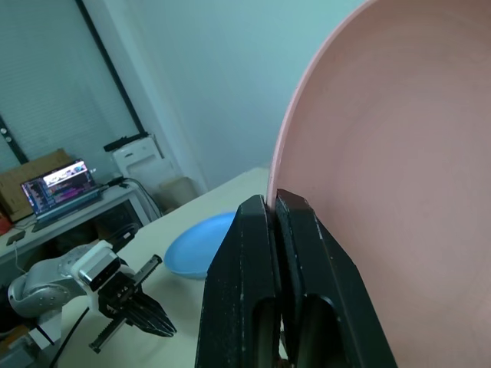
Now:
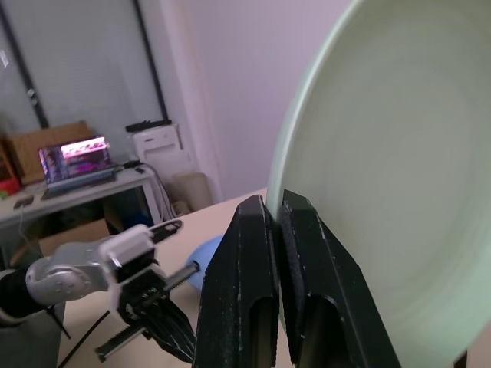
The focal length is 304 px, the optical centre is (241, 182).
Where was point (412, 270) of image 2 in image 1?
hidden
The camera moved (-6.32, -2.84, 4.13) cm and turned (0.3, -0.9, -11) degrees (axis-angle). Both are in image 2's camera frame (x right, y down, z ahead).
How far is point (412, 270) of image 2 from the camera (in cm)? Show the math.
Match in image 1: hidden, so can't triangulate
Depth by eye ≈ 15.0 cm
